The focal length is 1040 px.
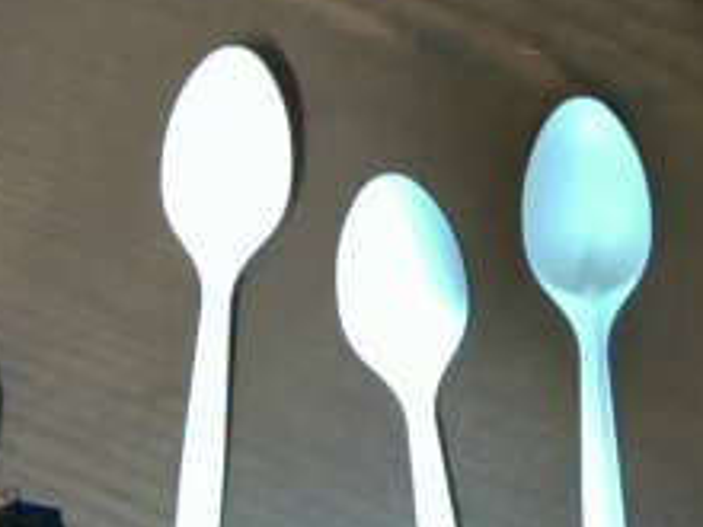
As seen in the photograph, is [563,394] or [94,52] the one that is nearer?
[563,394]

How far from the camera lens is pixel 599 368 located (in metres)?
0.29

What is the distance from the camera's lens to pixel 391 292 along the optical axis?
0.30 metres

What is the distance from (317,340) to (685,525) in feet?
0.38

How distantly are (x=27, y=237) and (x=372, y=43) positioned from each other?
11.6cm

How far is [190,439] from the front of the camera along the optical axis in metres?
0.31

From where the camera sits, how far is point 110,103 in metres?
0.33

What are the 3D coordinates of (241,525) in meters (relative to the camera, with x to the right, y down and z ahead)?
(-0.029, 0.072, 0.303)

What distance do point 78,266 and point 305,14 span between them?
101mm

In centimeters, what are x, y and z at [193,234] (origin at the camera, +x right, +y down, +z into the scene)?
(-4.4, -0.9, 31.4)

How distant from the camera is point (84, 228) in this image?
324 mm

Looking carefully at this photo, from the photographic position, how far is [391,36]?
0.32 metres

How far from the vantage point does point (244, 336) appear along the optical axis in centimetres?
31.1

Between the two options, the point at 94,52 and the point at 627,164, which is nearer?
the point at 627,164

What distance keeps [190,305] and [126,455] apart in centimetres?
4.5

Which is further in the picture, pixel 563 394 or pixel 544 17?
pixel 544 17

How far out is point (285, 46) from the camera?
0.33 metres

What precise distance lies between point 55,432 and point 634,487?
16.3cm

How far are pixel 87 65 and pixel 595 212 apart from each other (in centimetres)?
16.1

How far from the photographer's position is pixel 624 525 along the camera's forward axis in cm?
28.7

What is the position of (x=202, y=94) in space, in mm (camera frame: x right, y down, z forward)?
(-42, -50, 316)
